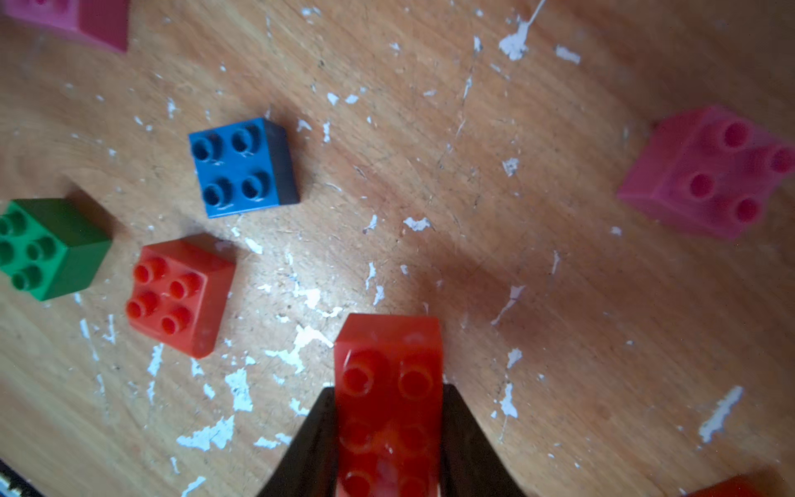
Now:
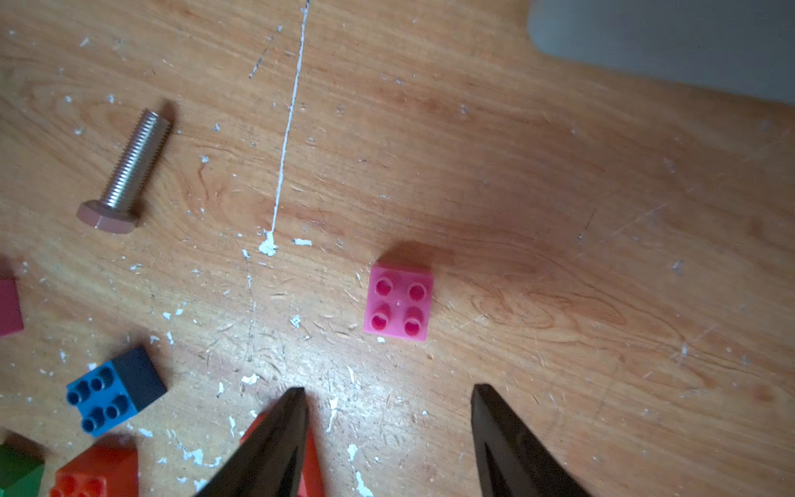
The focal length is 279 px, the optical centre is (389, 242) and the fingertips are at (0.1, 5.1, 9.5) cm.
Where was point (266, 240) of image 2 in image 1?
[515, 34]
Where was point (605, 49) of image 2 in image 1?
out of view
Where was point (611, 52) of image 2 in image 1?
out of view
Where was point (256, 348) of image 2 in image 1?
[440, 185]
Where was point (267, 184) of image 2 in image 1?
out of view
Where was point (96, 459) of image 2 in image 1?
[190, 253]
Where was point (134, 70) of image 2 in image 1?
out of view
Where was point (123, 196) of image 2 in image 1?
out of view
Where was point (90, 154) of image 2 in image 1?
out of view
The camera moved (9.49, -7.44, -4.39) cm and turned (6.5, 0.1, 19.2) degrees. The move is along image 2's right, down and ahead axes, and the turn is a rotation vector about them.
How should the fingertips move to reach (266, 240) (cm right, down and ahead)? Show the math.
In image 1: (515, 34)
Lens distortion: small
With the camera's turn undone = (515, 34) rotated by (-6.5, -0.1, -19.2) degrees = (440, 53)
Disparity in y = 53 - 240 = -187 px
Pixels from centre = 53 - 242 = -189 px
Depth = (focal length * move down - pixels from centre * move ahead) / disparity = (279 * (-7.44) - (-189) * (-4.39)) / (-187) = (-2075.76 - 829.71) / (-187) = -2905.47 / (-187) = 15.5 cm
Right of the camera = (x - centre x) * depth / focal length = (266 - 389) * 15.5 / 279 = -6.8 cm
Down from the camera = (y - centre y) * depth / focal length = (240 - 242) * 15.5 / 279 = -0.1 cm
From the fingertips = (right, down, depth) - fingertips = (-6.8, -0.1, 15.5) - (0.1, 5.1, 9.5) = (-6.9, -5.2, 6.0) cm
Between the fingers? no
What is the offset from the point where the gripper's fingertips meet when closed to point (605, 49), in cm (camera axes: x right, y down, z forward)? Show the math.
In image 1: out of view, so can't triangulate
Estimated depth ~ 13.5 cm
Right of the camera ~ 10.5 cm
Down from the camera ~ -8.7 cm
From the fingertips = (right, down, depth) - fingertips = (10.5, -8.7, 13.5) - (0.1, 5.1, 9.5) = (10.4, -13.8, 4.0) cm
Between the fingers? no
